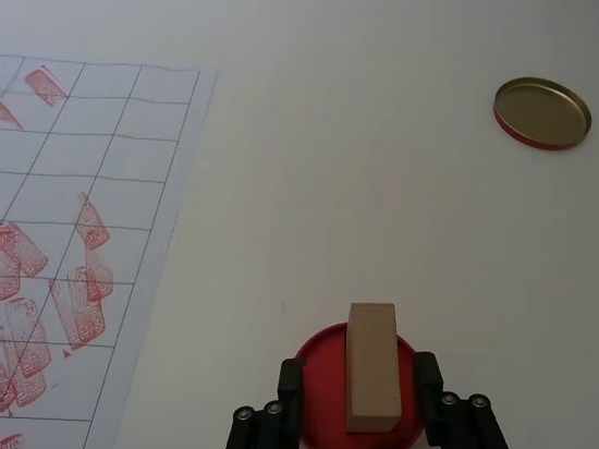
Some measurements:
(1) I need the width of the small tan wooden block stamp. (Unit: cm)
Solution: About 2.0 centimeters, judging by the image.
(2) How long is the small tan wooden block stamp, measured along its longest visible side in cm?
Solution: It's 5.0 centimeters long.
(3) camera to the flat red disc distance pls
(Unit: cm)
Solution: 17.9 centimeters or so.
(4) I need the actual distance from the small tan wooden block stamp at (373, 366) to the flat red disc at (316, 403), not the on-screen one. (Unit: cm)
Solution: Looks like 3.4 centimeters.
